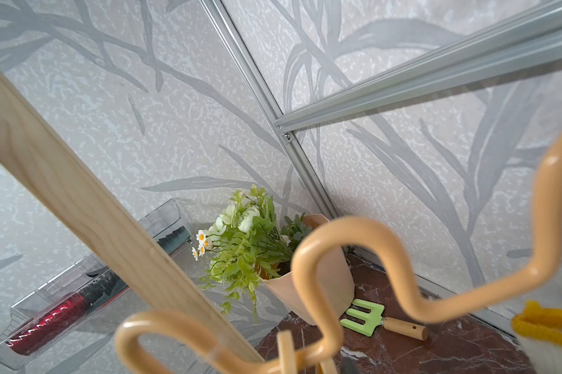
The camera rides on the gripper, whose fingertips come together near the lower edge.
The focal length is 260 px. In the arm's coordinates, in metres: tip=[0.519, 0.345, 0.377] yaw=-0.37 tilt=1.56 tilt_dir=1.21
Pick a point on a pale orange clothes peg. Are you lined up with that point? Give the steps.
Pale orange clothes peg: at (288, 370)
Going straight down, the gripper lands at: (308, 366)
Offset right in the picture ~ 0.003 m
Offset up in the picture ~ -0.013 m
Picture right, in the arm's axes = (cos(yaw), sin(yaw)) = (cos(-0.37), sin(-0.37)) = (0.932, -0.362)
Picture up, in the arm's axes = (-sin(yaw), cos(yaw)) = (0.362, 0.932)
Move = offset right * picture right + offset up * picture up = 0.003 * (0.932, -0.362) + (-0.013) * (0.362, 0.932) = (-0.002, -0.013) m
Goal = tip + move = (0.519, 0.345) + (-0.002, -0.013) = (0.517, 0.332) m
Length of the move = sqrt((-0.002)**2 + (-0.013)**2) = 0.013 m
Lined up (within 0.02 m)? 0.013 < 0.02, so yes
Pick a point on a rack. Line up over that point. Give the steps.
Rack: at (51, 166)
Going straight down, the gripper lands at: (308, 366)
Offset right in the picture ~ -0.078 m
Offset up in the picture ~ 0.054 m
Picture right, in the arm's axes = (cos(yaw), sin(yaw)) = (cos(-0.37), sin(-0.37)) = (0.932, -0.362)
Picture up, in the arm's axes = (-sin(yaw), cos(yaw)) = (0.362, 0.932)
Move = offset right * picture right + offset up * picture up = -0.078 * (0.932, -0.362) + 0.054 * (0.362, 0.932) = (-0.053, 0.079) m
Goal = tip + move = (0.519, 0.345) + (-0.053, 0.079) = (0.466, 0.424) m
Length of the move = sqrt((-0.053)**2 + 0.079**2) = 0.095 m
Lined up before the move (within 0.02 m)? 0.095 >= 0.02, so no
